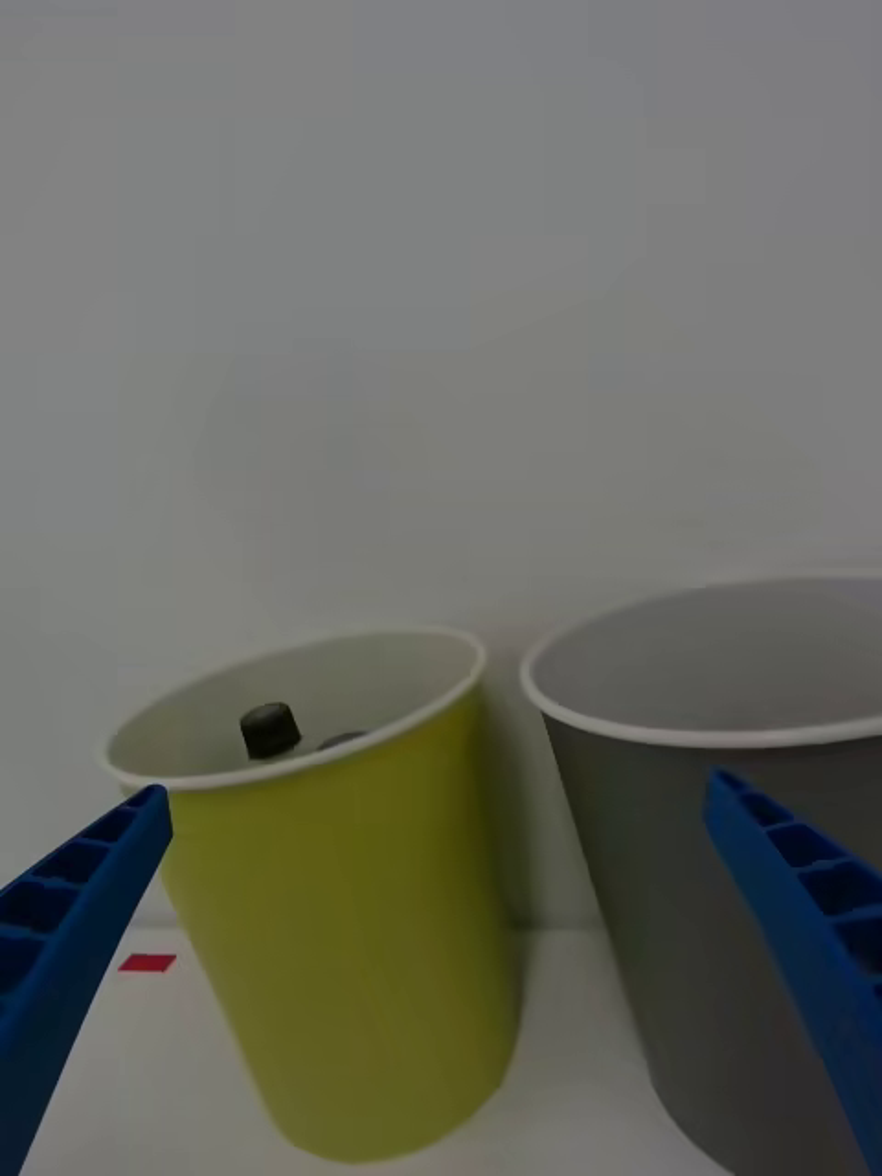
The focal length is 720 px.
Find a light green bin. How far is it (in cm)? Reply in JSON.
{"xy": [359, 919], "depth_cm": 32.1}
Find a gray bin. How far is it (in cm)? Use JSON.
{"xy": [658, 882], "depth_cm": 27.8}
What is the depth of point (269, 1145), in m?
0.379
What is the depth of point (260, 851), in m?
0.304
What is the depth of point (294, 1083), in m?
0.353
